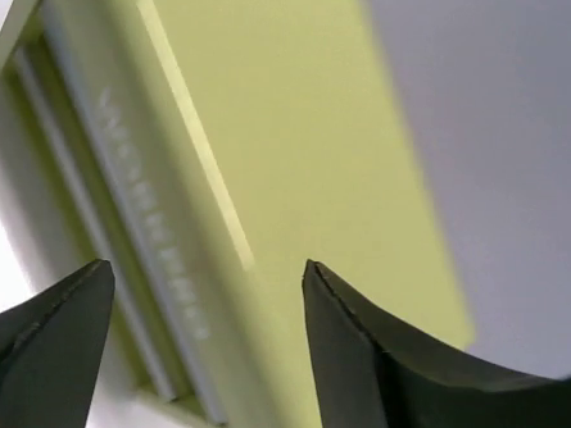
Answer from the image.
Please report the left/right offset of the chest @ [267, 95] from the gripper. Right by 2.3 centimetres
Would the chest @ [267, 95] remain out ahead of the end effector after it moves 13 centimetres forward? No
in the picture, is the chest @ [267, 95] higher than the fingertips Yes
